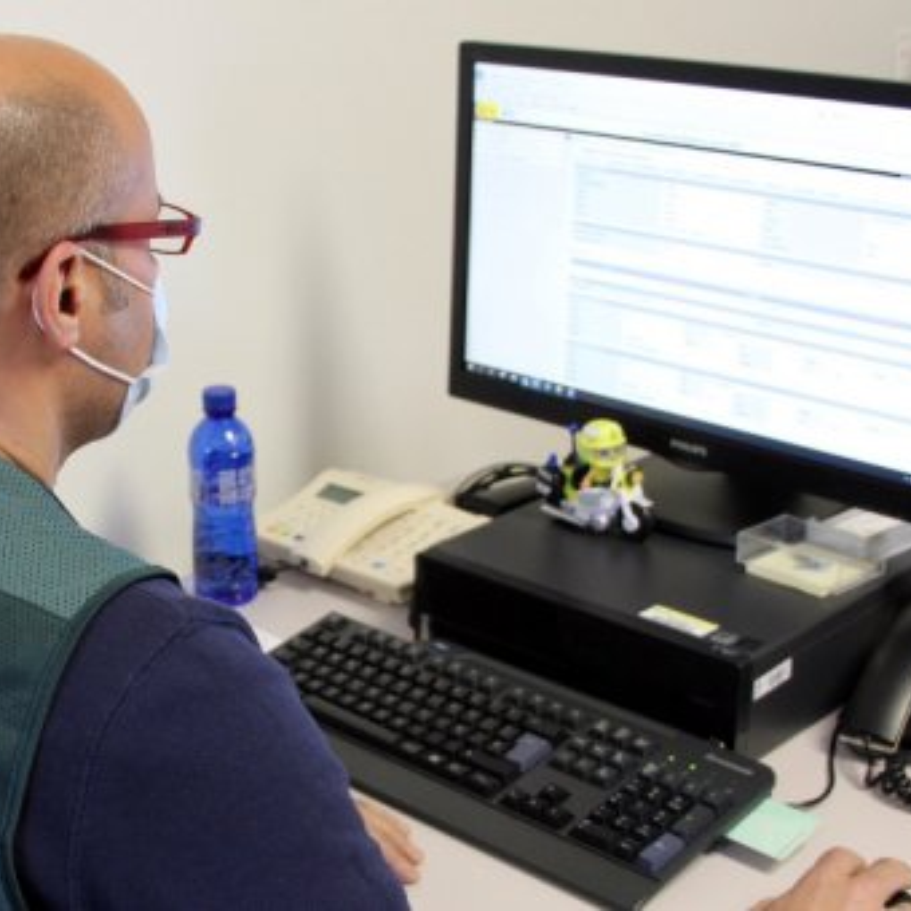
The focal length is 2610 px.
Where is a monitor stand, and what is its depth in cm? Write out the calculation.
Location: (719, 502)
Opposite edges: (647, 494), (834, 513)
Apparent size = √((834 − 647)² + (513 − 494)²) = 188 px
Actual size ≈ 17.0 cm
Distance = focal length × actual size ÷ apparent size = 2610 × 17.0 ÷ 188 = 236.0 cm
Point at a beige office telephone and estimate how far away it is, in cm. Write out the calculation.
Location: (360, 531)
Opposite edges: (261, 534), (486, 518)
Apparent size = √((486 − 261)² + (534 − 518)²) = 226 px
Actual size ≈ 21.3 cm
Distance = focal length × actual size ÷ apparent size = 2610 × 21.3 ÷ 226 = 246.0 cm
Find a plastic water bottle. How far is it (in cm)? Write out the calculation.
Location: (223, 502)
Opposite edges: (218, 387), (229, 604)
Apparent size = √((229 − 218)² + (604 − 387)²) = 217 px
Actual size ≈ 20.1 cm
Distance = focal length × actual size ÷ apparent size = 2610 × 20.1 ÷ 217 = 241.8 cm
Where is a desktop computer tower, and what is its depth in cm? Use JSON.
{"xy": [665, 625], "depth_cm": 213.8}
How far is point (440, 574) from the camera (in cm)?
227.6
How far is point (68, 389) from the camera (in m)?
1.845
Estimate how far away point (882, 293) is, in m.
2.144
